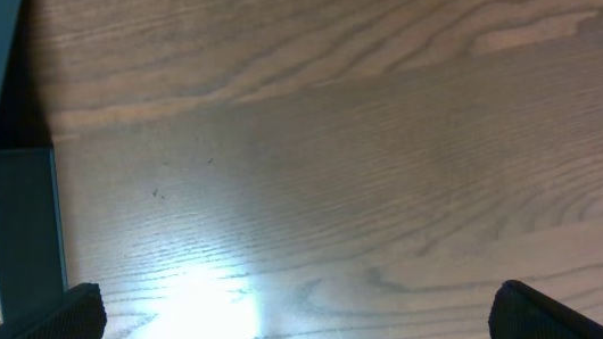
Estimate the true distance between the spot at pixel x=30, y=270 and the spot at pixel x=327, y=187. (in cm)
~26.2 cm.
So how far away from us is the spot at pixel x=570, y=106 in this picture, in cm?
~36.5 cm.
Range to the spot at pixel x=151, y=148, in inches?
~12.9 in.
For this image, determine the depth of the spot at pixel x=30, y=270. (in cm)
~28.1 cm.
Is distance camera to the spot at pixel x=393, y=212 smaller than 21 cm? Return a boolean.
False
